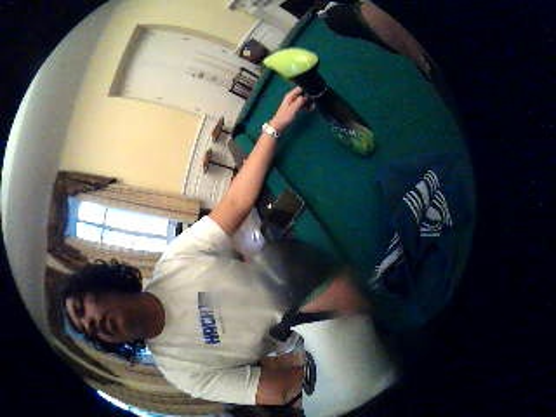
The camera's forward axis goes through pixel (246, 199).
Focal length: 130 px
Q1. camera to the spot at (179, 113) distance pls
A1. Approximately 1.963 meters.

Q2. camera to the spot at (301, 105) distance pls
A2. Approximately 0.278 meters.

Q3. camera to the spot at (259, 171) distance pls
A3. Approximately 0.362 meters.

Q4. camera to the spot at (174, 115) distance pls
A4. Approximately 1.935 meters.

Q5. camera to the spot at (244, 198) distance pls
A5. Approximately 0.389 meters.

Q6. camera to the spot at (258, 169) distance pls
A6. Approximately 0.361 meters.

